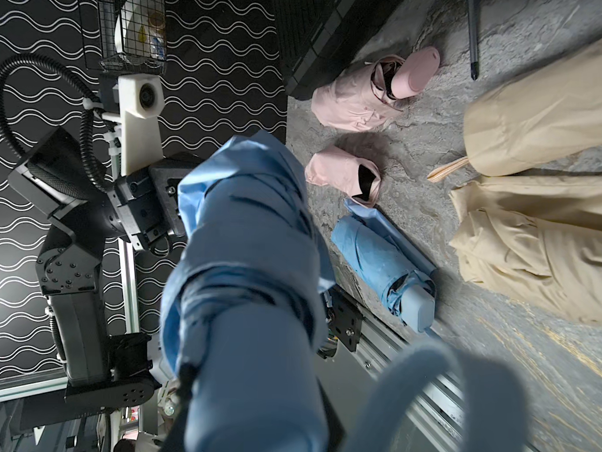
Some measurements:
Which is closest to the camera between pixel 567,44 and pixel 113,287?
pixel 567,44

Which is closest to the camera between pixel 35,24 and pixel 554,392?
pixel 554,392

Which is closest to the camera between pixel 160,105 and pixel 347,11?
pixel 160,105

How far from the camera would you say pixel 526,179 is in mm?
281 mm

